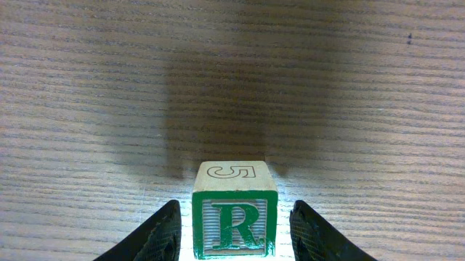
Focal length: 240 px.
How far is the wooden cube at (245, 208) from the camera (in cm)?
8.3
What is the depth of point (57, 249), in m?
0.117
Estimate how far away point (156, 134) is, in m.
0.107
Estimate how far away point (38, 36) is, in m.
0.097
